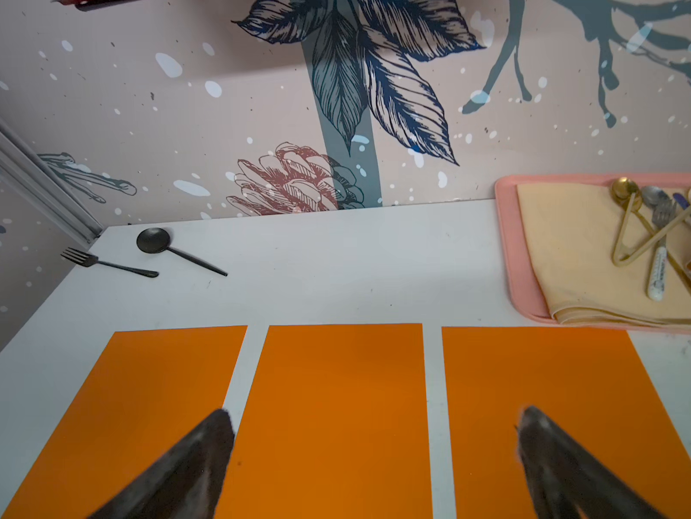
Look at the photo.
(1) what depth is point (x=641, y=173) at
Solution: Point (x=641, y=173) sits about 16.8 in away.
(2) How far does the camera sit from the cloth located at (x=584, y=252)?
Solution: The cloth located at (x=584, y=252) sits about 14.6 in away.
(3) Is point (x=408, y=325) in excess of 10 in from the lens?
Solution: Yes.
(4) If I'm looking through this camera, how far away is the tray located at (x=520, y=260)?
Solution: Depth: 15.3 in.
